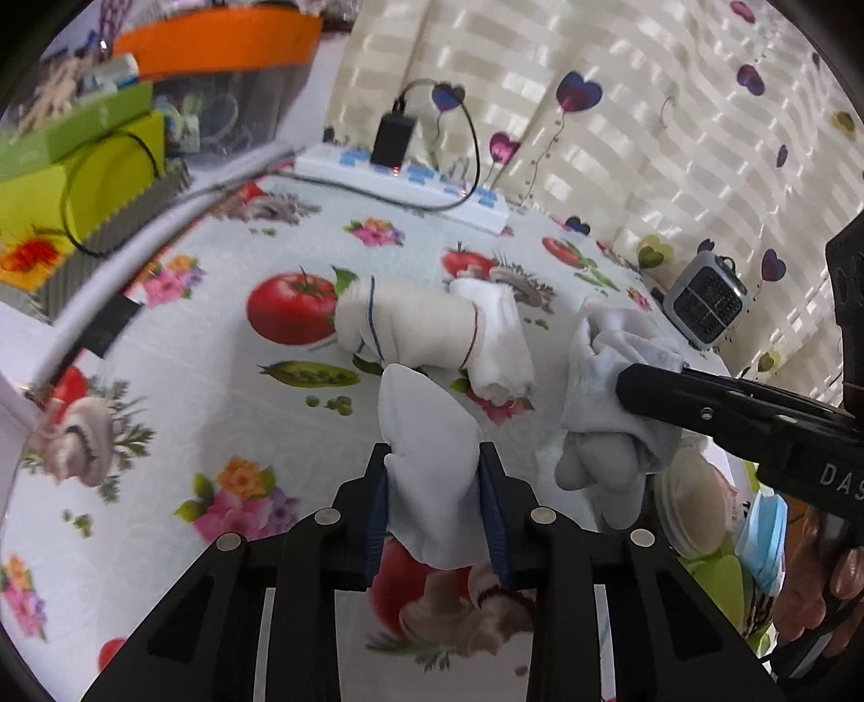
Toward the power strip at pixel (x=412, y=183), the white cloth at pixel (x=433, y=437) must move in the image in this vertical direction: up.
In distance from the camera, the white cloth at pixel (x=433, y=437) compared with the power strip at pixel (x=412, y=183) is closer.
